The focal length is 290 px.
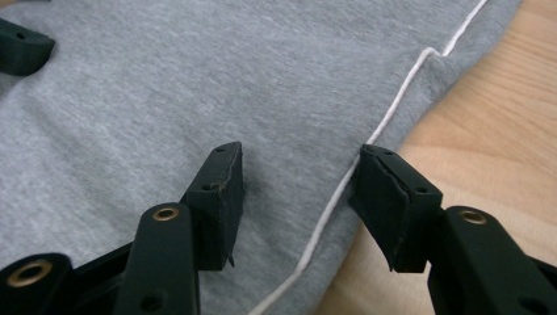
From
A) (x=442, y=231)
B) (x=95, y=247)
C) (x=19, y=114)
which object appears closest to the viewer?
(x=442, y=231)

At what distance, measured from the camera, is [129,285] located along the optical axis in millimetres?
48

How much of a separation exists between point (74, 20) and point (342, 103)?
0.451 feet

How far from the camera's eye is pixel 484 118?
12.9 centimetres

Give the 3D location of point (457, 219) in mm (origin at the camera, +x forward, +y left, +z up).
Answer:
(65, -41, -14)

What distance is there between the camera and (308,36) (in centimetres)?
14.6

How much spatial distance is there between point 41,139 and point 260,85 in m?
0.086

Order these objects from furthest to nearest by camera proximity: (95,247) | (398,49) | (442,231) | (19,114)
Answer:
(398,49)
(19,114)
(95,247)
(442,231)

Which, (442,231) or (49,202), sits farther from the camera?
(49,202)

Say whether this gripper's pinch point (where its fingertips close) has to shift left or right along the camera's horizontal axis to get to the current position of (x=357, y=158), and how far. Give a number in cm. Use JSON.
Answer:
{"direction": "right", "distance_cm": 1.9}

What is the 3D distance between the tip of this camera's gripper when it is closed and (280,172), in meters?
0.015

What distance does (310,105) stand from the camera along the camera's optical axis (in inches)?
4.55

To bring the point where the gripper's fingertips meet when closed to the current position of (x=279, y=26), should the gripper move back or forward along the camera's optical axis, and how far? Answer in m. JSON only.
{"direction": "forward", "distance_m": 0.034}

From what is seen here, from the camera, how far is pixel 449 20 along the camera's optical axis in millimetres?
145

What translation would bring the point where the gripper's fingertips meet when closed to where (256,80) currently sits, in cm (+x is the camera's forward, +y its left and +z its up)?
(1.4, 1.8, 4.0)

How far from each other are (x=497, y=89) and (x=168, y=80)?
154 millimetres

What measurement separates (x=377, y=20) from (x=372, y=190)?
0.104 m

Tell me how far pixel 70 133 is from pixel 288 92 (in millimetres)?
86

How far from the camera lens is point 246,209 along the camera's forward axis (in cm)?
9.4

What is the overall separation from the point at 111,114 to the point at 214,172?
0.214 feet

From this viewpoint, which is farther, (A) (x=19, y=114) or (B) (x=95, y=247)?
(A) (x=19, y=114)

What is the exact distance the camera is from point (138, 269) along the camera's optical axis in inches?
2.04

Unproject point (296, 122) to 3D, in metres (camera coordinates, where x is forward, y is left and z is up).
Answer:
(0.111, -0.007, 0.013)

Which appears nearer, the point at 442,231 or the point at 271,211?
the point at 442,231

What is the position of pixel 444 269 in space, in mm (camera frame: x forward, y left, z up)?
(63, -37, -25)

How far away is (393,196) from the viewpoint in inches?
2.93

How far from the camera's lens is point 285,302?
8.0 centimetres
